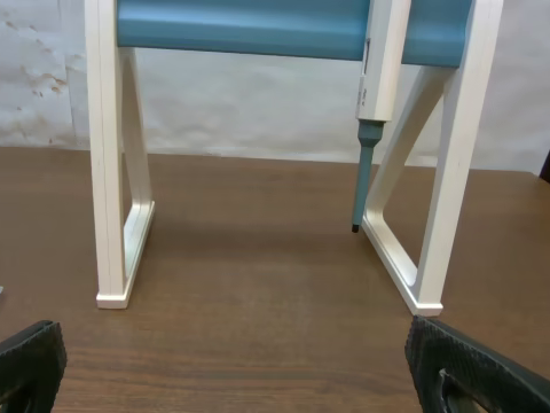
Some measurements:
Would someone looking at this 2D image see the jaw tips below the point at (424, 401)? no
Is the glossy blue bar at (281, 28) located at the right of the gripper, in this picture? yes
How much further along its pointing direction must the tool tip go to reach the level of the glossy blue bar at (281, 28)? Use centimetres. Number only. 23
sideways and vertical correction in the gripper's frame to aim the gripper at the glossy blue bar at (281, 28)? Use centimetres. right 3, up 6
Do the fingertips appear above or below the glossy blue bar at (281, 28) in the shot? below
